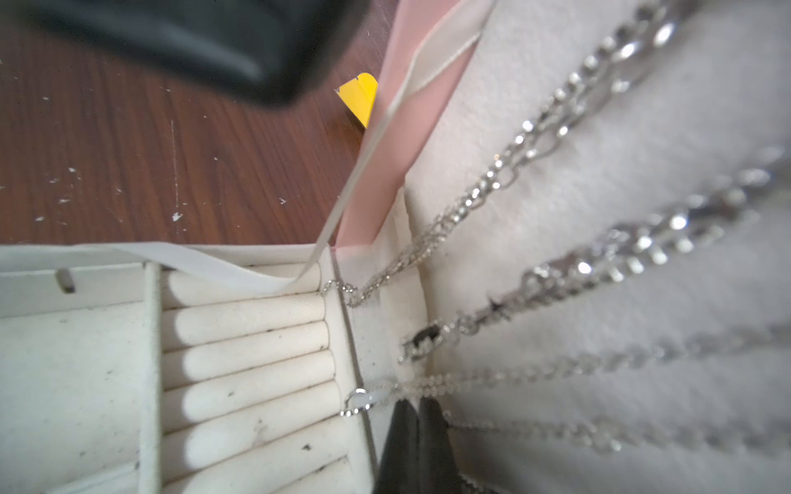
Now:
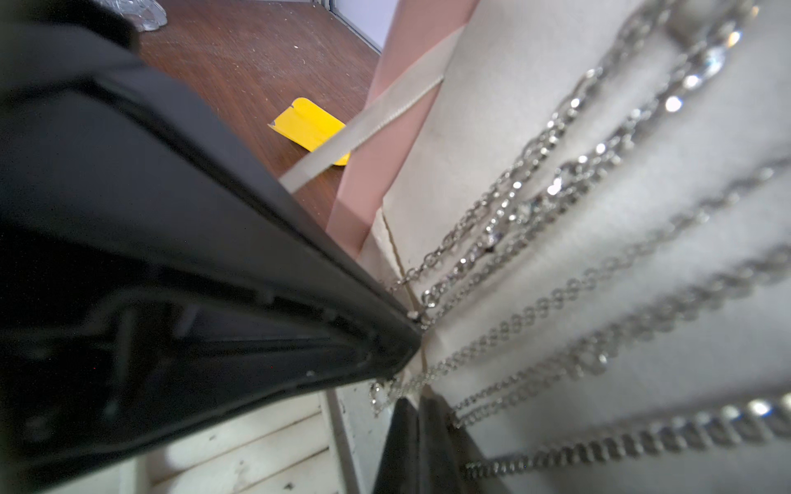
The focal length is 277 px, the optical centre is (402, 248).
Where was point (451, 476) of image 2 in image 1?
on the gripper
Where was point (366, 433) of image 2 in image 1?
hidden
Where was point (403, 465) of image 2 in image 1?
on the gripper
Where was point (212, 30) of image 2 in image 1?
out of view
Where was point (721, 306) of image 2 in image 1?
out of view
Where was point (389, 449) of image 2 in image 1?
on the gripper
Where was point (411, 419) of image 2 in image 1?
on the gripper
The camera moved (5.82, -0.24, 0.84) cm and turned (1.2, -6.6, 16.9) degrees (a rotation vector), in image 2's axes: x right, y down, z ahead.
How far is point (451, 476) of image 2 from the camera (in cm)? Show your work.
In image 1: it moves with the camera, so can't triangulate
Depth ~ 6.4 cm
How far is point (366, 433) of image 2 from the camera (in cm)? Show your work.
In image 1: hidden, so can't triangulate
Depth ~ 12.5 cm
